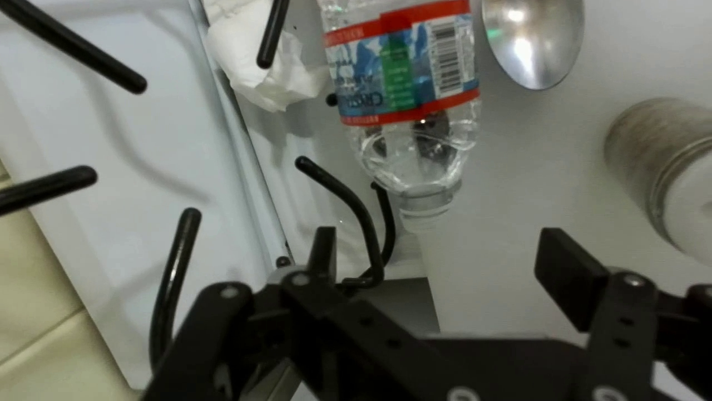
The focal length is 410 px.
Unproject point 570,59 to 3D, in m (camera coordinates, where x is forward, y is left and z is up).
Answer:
(0.176, -0.091, 0.061)

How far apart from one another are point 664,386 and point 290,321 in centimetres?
21.0

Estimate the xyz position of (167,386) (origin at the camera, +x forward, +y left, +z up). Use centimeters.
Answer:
(7.9, 3.7, -3.6)

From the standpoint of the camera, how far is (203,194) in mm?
252

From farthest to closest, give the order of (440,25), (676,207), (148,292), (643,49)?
(148,292)
(643,49)
(440,25)
(676,207)

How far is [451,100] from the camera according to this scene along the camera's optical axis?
16.6cm

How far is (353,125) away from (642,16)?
0.137 m

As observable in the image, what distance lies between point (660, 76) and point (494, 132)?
0.075 metres

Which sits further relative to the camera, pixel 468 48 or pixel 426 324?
pixel 426 324

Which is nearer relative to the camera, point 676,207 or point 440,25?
point 676,207

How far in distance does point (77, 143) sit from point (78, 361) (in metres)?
0.117

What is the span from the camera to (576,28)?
0.175 meters

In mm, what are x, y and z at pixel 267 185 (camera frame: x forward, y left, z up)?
(294, 66, 12)

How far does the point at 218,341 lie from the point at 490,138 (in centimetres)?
17.9

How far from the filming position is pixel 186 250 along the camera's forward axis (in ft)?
0.465

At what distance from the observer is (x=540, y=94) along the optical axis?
206mm

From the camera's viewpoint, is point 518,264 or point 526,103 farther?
point 518,264

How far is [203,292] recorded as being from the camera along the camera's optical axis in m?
0.110

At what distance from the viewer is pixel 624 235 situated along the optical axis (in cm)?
21.7

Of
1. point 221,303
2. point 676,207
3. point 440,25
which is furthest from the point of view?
point 440,25

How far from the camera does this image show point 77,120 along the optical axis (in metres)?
0.199

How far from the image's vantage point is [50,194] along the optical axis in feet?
0.377

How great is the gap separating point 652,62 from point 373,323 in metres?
0.184
